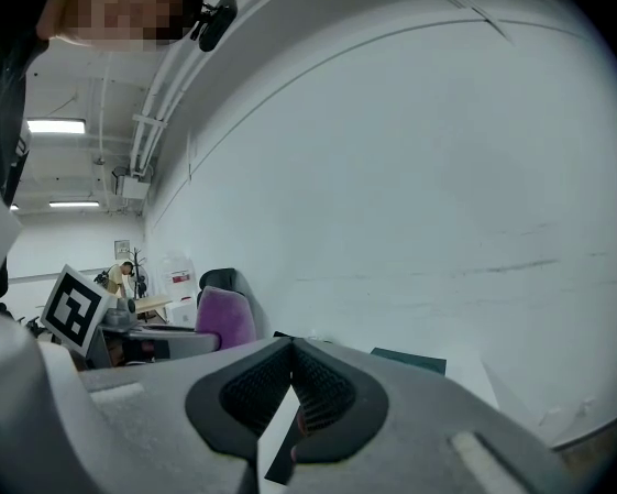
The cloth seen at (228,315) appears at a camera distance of 18.6 cm.
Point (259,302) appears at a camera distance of 90.2 cm.
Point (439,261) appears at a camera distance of 46.4 cm.
